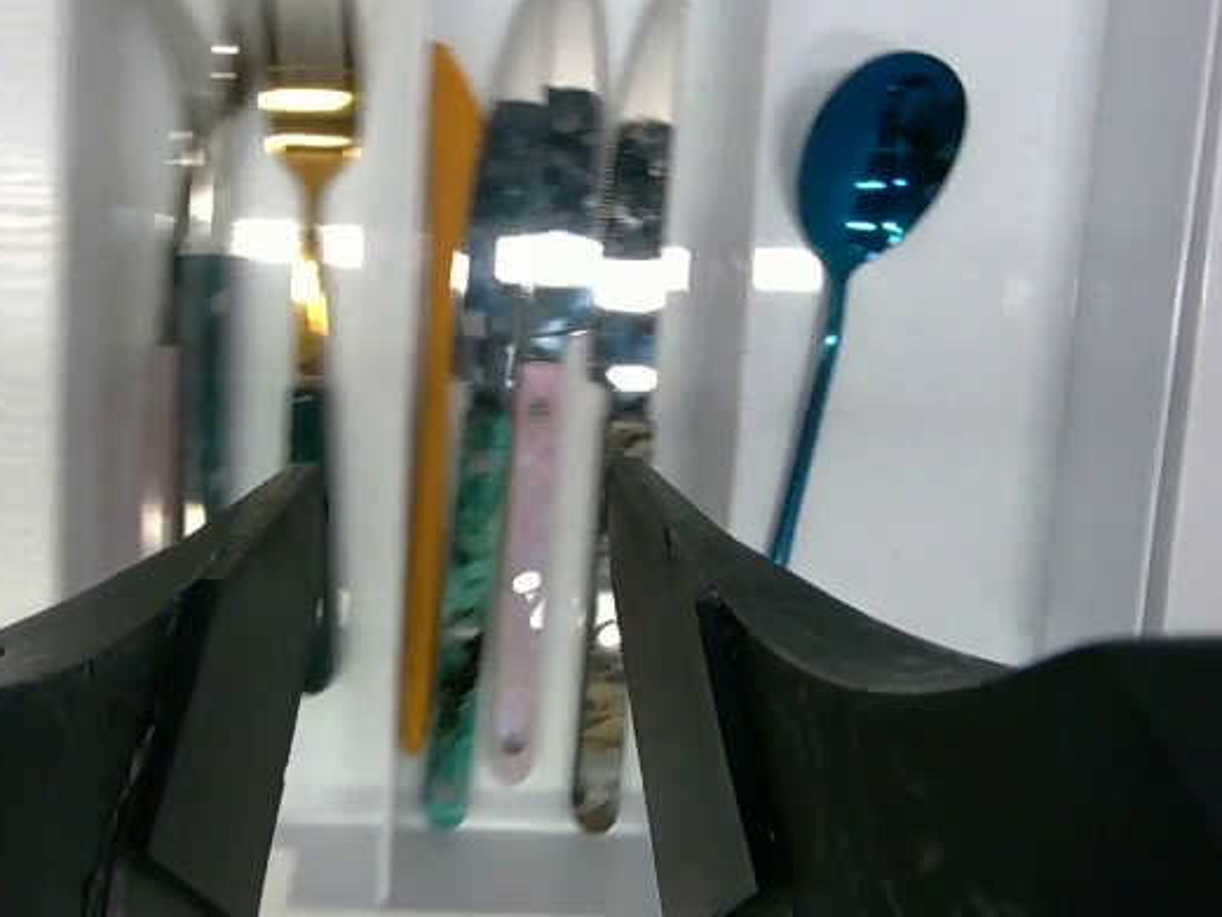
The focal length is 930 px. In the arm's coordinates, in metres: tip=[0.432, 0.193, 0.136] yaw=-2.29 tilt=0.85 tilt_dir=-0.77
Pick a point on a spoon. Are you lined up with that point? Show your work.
Spoon: at (885, 132)
Where the gripper would land if lowered straight down: (458, 424)
Error right in the picture ≈ 0.105 m
Error up in the picture ≈ 0.072 m
Picture right, in the arm's axes = (cos(yaw), sin(yaw)) = (cos(-2.29), sin(-2.29)) = (-0.659, -0.752)
Picture up, in the arm's axes = (-sin(yaw), cos(yaw)) = (0.752, -0.659)
Move = error right × picture right + error up × picture up = 0.105 × (-0.659, -0.752) + 0.072 × (0.752, -0.659) = (-0.015, -0.126) m
Goal = tip + move = (0.432, 0.193) + (-0.015, -0.126) = (0.417, 0.067) m
Distance to move = √((-0.015)² + (-0.126)²) = 0.127 m
Lined up (within 0.02 m)? 0.127 ≥ 0.02, so no
